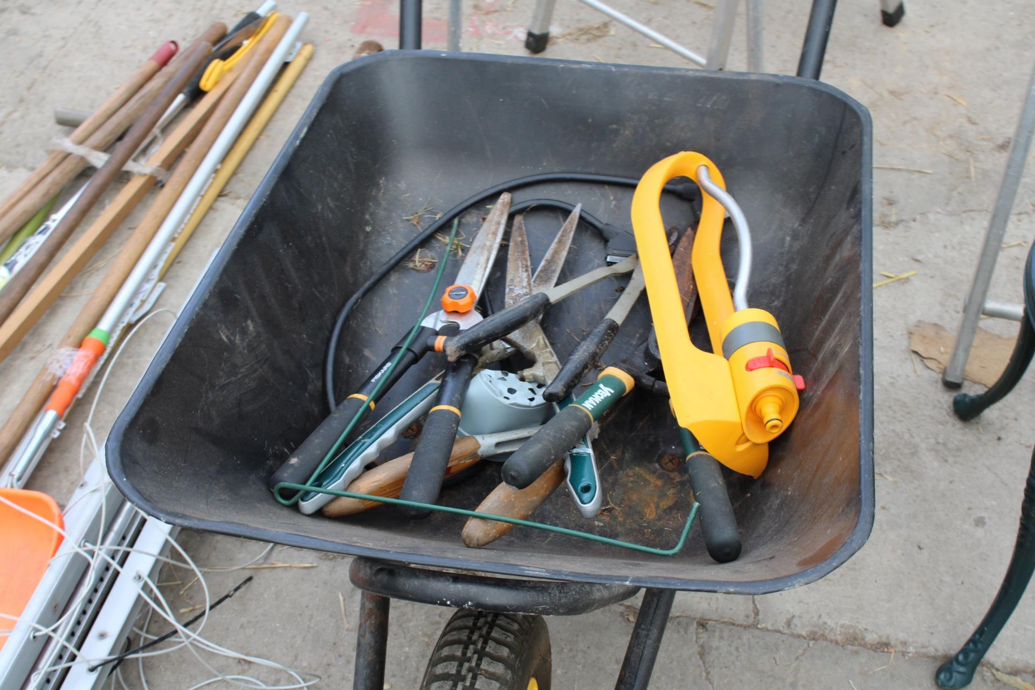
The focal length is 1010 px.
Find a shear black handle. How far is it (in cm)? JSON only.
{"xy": [345, 416], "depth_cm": 94.2}
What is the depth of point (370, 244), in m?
1.178
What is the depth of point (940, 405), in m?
1.353
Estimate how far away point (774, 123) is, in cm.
112.5
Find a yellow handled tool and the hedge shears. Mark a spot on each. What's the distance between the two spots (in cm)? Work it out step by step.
Yellow handled tool: pixel (735, 331), depth: about 92.0 cm
Hedge shears: pixel (420, 345), depth: about 100.0 cm
Difference across the image: about 29.5 cm
Depth difference = 100.0 - 92.0 = 8.0 cm
Total distance = sqrt(difference across the image^2 + depth difference^2) = sqrt(29.5^2 + 8.0^2) = 30.6 cm
